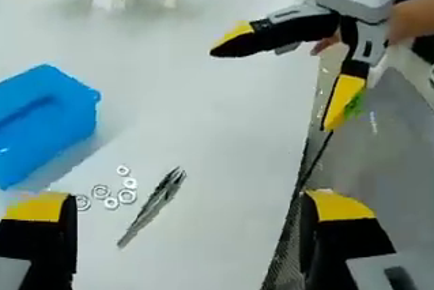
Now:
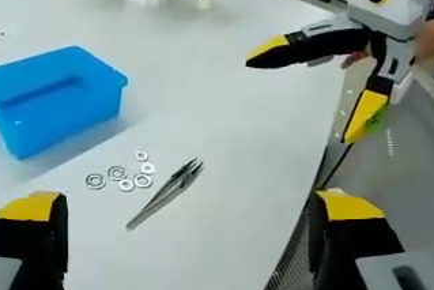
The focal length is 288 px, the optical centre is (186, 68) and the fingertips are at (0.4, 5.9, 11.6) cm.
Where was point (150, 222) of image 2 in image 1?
[139, 237]
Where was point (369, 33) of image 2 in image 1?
[338, 18]
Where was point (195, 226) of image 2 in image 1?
[182, 237]
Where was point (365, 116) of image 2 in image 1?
[343, 101]
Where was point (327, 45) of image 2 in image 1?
[294, 32]
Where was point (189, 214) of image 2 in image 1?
[176, 226]
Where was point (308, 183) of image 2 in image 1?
[292, 177]
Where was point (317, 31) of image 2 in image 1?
[284, 18]
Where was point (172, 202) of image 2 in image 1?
[158, 215]
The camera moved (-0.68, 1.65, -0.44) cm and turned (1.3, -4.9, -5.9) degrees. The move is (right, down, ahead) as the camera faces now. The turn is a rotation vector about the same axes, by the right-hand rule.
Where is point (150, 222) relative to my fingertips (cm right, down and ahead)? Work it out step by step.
In image 1: (139, 237)
Lens distortion: too large to triangulate
Depth ≈ 23.5 cm
Right of the camera ≈ -3.3 cm
Down from the camera ≈ 14.1 cm
Offset = (right, down, depth) - fingertips = (-3.3, 14.1, 23.5) - (0.4, 5.9, 11.6) = (-3.7, 8.2, 11.9) cm
Would the fingertips close on that exact spot? no
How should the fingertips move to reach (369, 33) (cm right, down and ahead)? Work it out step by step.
In image 1: (338, 18)
Lens distortion: too large to triangulate
Depth ≈ 24.5 cm
Right of the camera ≈ 18.3 cm
Down from the camera ≈ -3.5 cm
Offset = (right, down, depth) - fingertips = (18.3, -3.5, 24.5) - (0.4, 5.9, 11.6) = (17.9, -9.4, 12.9) cm
Would the fingertips close on that exact spot? no
